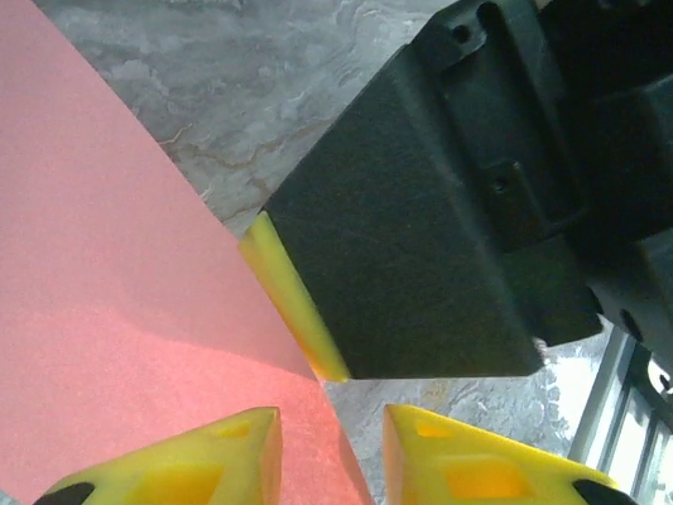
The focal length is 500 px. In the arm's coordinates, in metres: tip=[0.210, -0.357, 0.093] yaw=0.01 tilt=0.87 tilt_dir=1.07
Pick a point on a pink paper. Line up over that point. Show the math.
Pink paper: at (94, 321)
Spot straight below the gripper: (207, 415)
Offset right in the image ≈ -0.038 m
Offset up in the image ≈ 0.027 m
Image right, in the arm's axes = (cos(yaw), sin(yaw)) = (cos(0.01), sin(0.01)) = (1.000, 0.010)
Image up, in the arm's axes = (-sin(yaw), cos(yaw)) = (-0.010, 1.000)
Move = offset right × image right + offset up × image up = -0.038 × (1.000, 0.010) + 0.027 × (-0.010, 1.000) = (-0.038, 0.027) m
New position = tip + move = (0.210, -0.357) + (-0.038, 0.027) = (0.172, -0.330) m
Distance to move = √((-0.038)² + 0.027²) = 0.047 m
Lined up before the move (within 0.02 m)? 0.047 ≥ 0.02, so no
